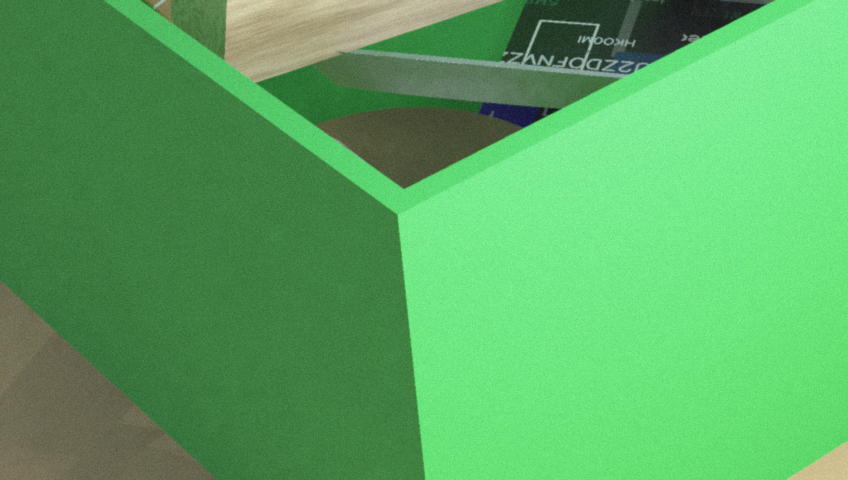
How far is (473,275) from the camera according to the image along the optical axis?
83.7 cm

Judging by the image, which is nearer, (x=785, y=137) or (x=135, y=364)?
(x=785, y=137)

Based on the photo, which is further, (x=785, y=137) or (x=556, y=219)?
(x=785, y=137)

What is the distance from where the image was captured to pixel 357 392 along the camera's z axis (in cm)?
88.6

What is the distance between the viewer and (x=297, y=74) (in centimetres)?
126.9

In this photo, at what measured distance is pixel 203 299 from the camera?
965 mm

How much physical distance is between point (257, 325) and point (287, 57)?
0.481 ft

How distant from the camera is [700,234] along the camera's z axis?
35.57 inches

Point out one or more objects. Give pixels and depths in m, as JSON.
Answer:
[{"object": "plate", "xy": [463, 78], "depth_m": 1.055}]

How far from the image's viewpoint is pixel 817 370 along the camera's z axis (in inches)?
38.94

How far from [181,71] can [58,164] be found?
0.512ft

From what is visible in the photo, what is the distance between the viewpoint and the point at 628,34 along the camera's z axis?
124.8 centimetres

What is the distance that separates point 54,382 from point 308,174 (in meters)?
0.292

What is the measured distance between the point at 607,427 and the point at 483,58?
0.383 m

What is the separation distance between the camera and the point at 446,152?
3.760 feet

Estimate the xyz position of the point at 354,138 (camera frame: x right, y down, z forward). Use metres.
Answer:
(-0.032, -0.046, 1.150)

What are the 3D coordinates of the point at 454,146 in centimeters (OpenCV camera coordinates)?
(1.4, -4.2, 114.6)

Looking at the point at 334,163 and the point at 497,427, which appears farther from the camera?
the point at 497,427
